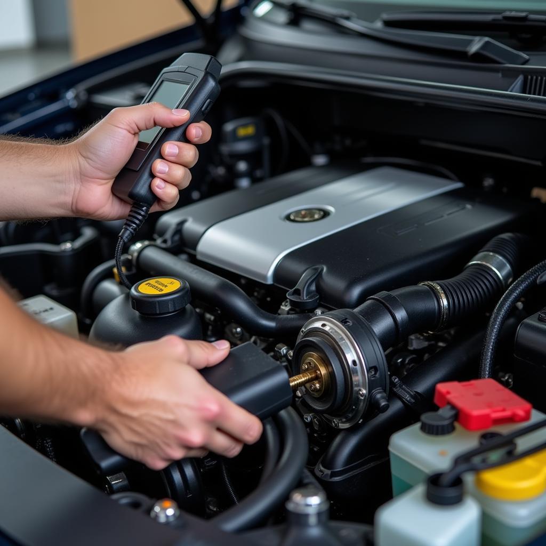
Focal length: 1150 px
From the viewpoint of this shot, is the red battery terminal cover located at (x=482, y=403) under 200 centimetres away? Yes
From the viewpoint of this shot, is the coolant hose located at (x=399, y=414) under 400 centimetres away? Yes
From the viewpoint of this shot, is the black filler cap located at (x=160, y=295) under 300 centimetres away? Yes
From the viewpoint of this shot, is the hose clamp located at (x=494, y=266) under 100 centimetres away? No
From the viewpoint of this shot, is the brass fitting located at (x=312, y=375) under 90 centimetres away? No
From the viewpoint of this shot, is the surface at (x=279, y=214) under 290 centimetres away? Yes
